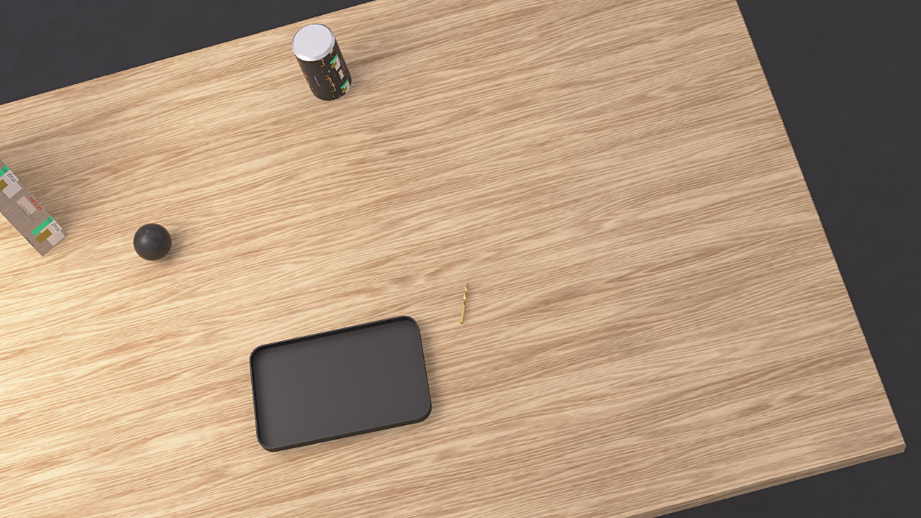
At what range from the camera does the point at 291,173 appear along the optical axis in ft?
7.392

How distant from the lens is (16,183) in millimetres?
2108

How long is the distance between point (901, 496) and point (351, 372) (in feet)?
3.464

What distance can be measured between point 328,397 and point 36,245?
522 millimetres

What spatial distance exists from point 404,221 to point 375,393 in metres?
0.271

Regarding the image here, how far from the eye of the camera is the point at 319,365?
2105 millimetres

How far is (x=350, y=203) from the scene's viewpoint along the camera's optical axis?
7.265 ft

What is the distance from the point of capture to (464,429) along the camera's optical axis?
2034mm

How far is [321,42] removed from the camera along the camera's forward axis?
219.9 cm

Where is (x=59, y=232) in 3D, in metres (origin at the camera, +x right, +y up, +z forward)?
(-0.608, 0.041, 2.246)

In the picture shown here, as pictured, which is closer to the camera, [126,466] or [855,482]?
[126,466]

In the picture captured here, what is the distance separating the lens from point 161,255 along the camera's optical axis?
2.193 metres

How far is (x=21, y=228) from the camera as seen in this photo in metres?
2.180

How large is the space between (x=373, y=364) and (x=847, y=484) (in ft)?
3.168

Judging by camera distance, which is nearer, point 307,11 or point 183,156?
point 183,156

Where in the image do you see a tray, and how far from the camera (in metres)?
(339, 383), 2.089 metres

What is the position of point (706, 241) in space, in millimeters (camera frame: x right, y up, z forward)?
(349, 25, 2098)

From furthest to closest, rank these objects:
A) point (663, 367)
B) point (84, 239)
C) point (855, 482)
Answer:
point (855, 482)
point (84, 239)
point (663, 367)
